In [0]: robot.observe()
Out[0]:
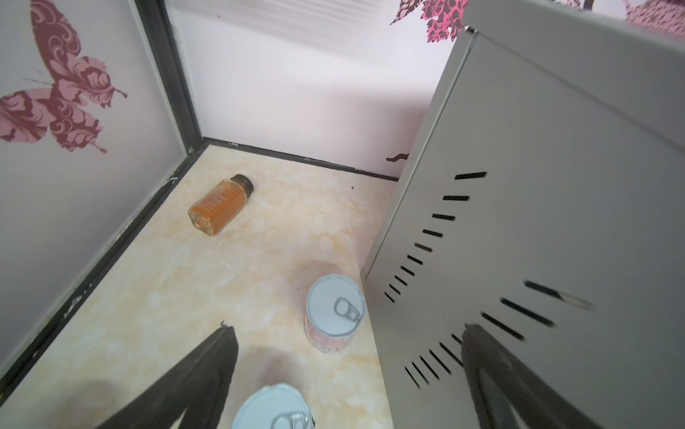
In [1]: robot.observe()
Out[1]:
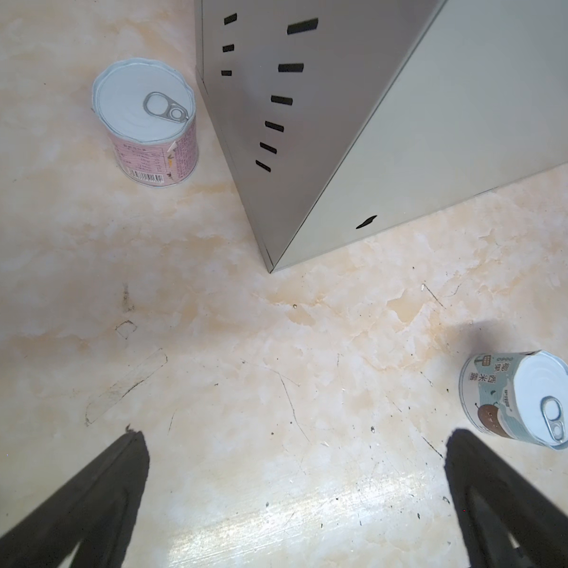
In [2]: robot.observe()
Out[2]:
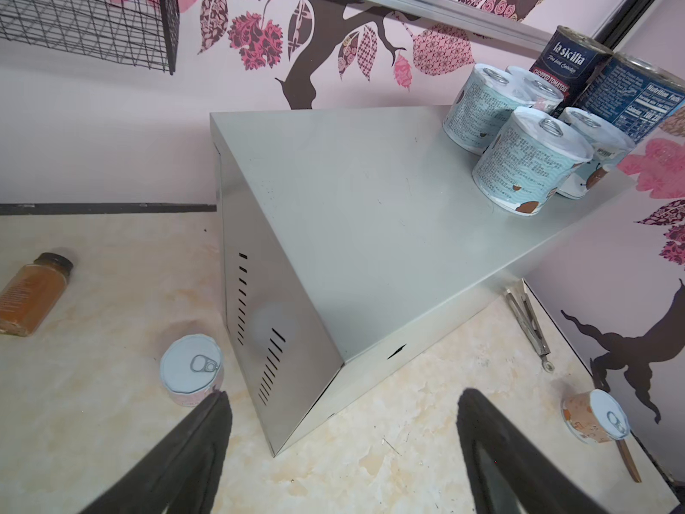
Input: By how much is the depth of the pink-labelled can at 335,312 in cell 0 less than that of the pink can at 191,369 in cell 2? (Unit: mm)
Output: 85 mm.
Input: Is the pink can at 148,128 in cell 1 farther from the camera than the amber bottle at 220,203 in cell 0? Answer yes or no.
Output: No.
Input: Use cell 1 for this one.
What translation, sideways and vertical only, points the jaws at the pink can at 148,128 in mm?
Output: Left 108 mm / up 69 mm.
